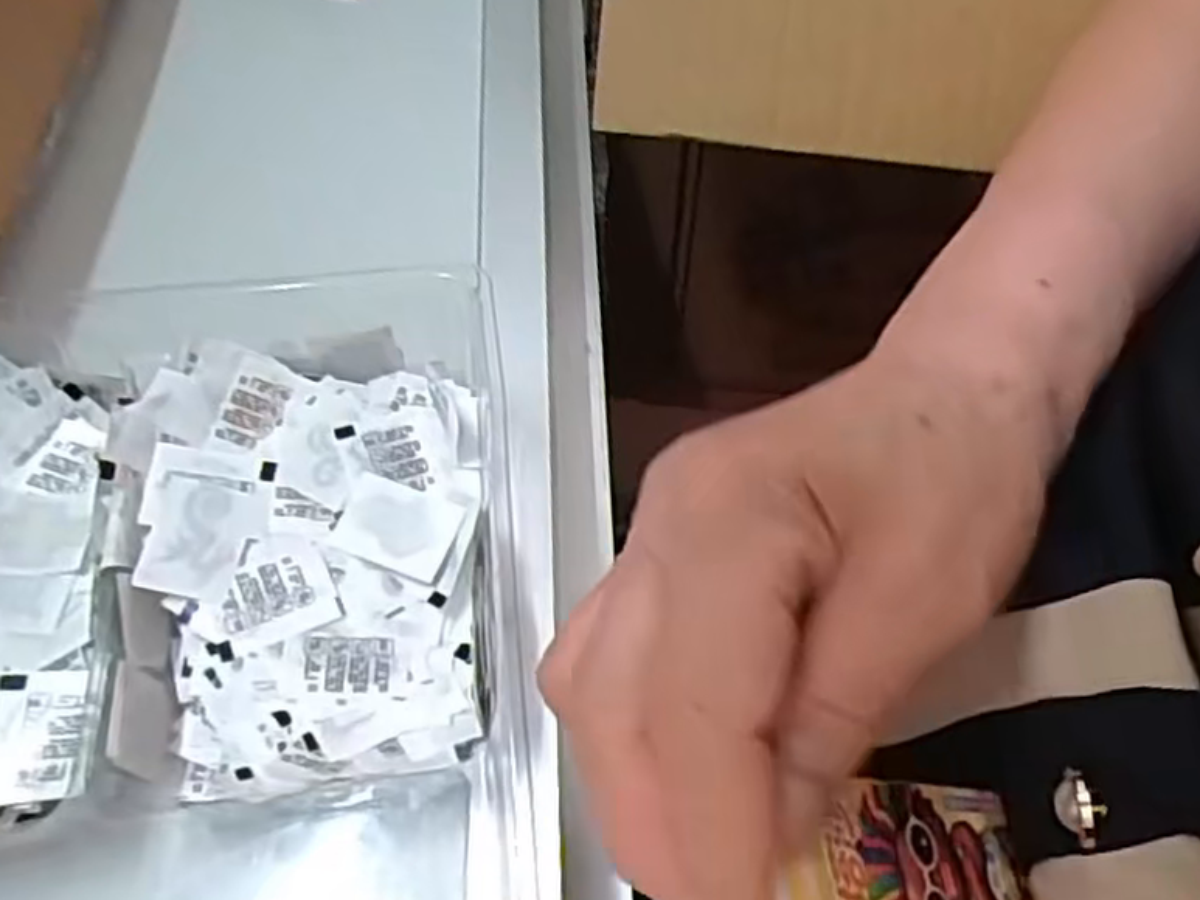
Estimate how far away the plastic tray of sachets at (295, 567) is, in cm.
28.4
